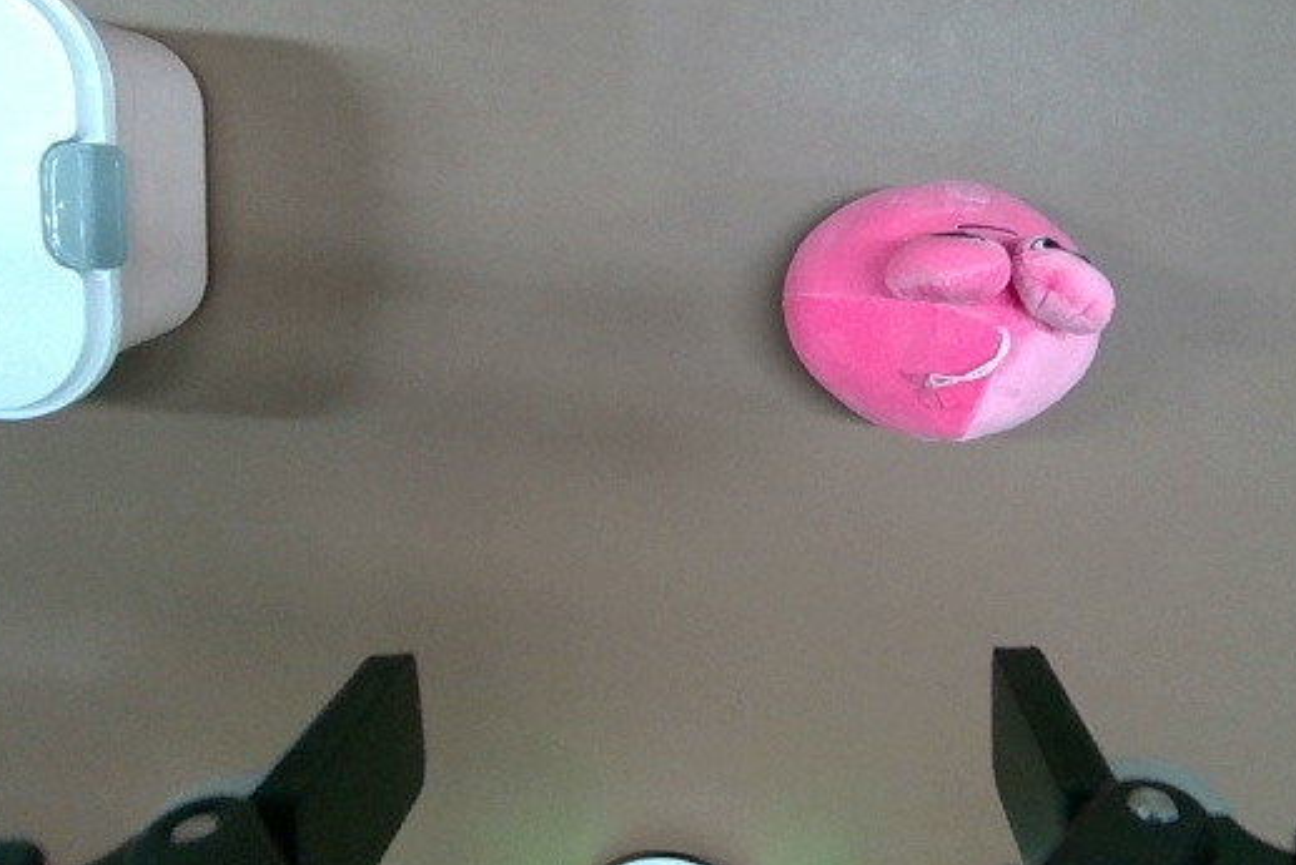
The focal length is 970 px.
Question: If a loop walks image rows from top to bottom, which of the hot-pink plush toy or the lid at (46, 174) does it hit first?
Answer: the lid

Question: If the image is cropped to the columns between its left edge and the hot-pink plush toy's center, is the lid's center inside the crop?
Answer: yes

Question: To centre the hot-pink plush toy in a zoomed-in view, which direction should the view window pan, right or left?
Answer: right

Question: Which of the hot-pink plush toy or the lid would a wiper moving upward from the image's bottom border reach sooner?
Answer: the hot-pink plush toy

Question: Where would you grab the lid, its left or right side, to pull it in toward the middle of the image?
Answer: right

